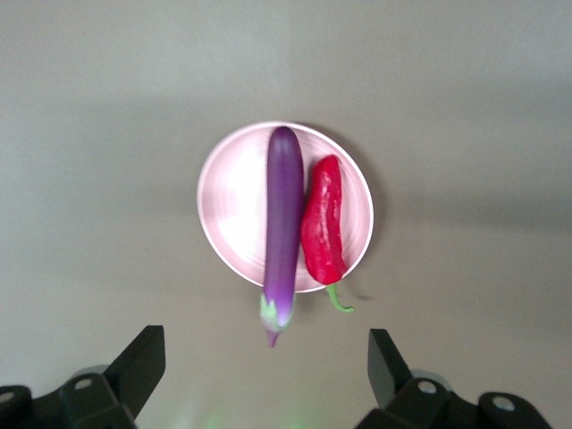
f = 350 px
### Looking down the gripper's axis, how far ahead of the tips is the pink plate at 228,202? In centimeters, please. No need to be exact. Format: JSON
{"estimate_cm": 25}

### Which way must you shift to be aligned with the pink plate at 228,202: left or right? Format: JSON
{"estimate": "left"}

